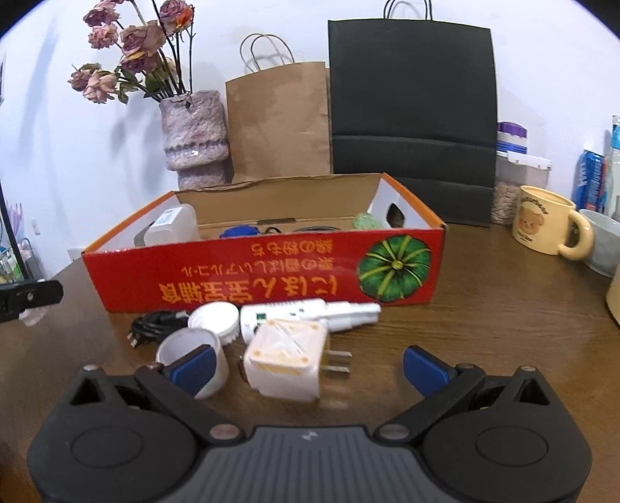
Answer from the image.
Q1. Tell me if the surface at (317, 75) is farther away than the surface at (426, 435). Reply YES or NO.
A1. YES

Q2. Tell me which of the surface at (114, 148) and the surface at (176, 59) is more distant from the lens.
A2. surface at (114, 148)

Q3. Estimate the distance between the camera and the surface at (417, 161). [centimetres]
A3. 38.0

Q4. Quick one: depth of the surface at (83, 356)? [centimetres]
A4. 19.2

Q5. Please give distance of the surface at (417, 161) from the surface at (426, 435). [centimetres]
A5. 41.0

Q6. please estimate depth for the surface at (481, 298)
[centimetres]
A6. 23.5

